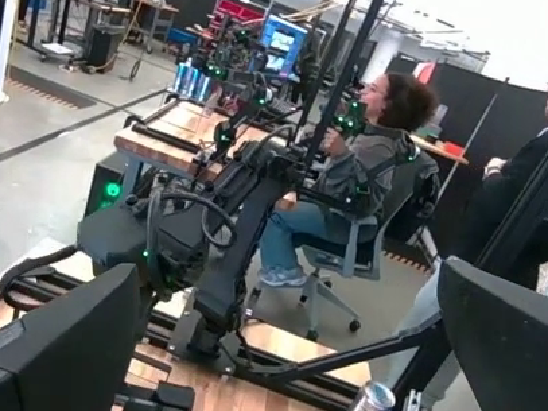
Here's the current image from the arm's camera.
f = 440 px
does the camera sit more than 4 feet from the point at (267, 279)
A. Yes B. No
A. Yes
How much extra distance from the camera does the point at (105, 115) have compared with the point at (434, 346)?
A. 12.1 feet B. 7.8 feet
A. 12.1 feet
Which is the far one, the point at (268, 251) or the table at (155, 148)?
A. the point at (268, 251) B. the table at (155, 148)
A. the point at (268, 251)
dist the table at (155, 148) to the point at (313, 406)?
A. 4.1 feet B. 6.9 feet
A. 4.1 feet
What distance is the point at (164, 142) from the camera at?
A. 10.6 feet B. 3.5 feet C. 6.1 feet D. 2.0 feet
C. 6.1 feet
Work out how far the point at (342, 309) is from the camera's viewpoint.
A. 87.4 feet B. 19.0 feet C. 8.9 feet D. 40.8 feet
C. 8.9 feet
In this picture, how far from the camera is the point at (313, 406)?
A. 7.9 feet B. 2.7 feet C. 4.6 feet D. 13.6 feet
B. 2.7 feet
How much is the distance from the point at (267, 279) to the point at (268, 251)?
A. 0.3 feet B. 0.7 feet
B. 0.7 feet
